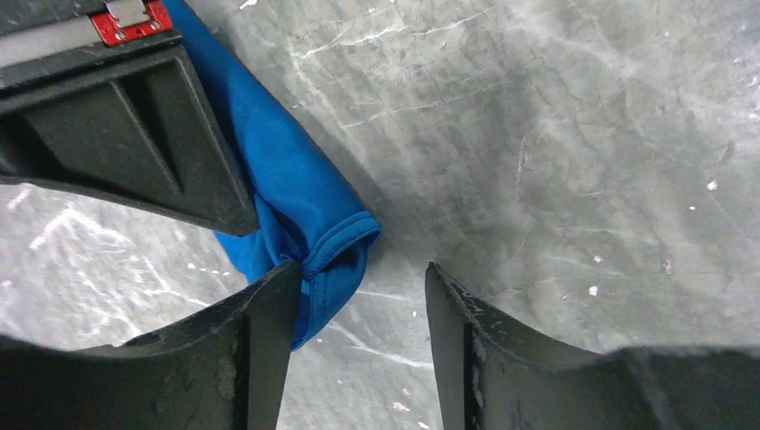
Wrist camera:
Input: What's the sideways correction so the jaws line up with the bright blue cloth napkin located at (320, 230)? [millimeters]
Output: 17 mm left or so.
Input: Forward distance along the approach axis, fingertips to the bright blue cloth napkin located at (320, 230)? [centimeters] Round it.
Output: Something like 1 cm.
